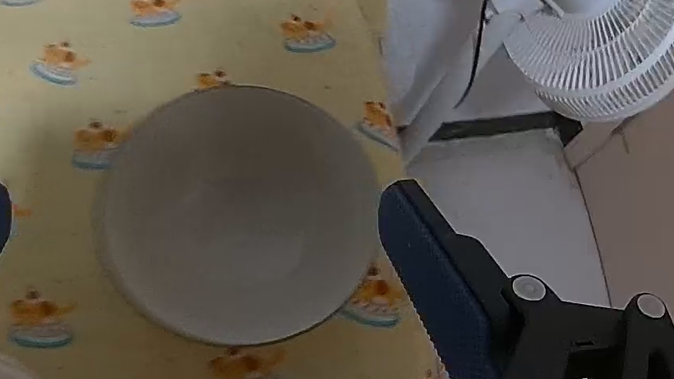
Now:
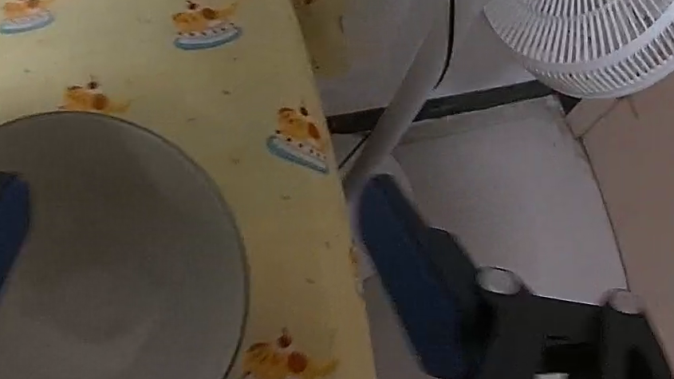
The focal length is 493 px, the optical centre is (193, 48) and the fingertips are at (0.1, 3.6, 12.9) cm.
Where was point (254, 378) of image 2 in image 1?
[352, 299]
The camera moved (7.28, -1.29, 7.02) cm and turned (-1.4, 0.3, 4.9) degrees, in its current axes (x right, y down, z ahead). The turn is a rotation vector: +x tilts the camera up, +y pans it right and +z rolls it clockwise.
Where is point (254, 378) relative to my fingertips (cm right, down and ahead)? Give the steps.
Same point in image 1: (352, 299)
Lens distortion: too large to triangulate
Depth by eye ≈ 17.0 cm
Right of the camera ≈ 2.5 cm
Down from the camera ≈ 13.7 cm
Offset = (right, down, depth) - fingertips = (2.5, 13.7, 17.0) - (0.1, 3.6, 12.9) = (2.4, 10.1, 4.1) cm
Would the fingertips close on that exact spot? no
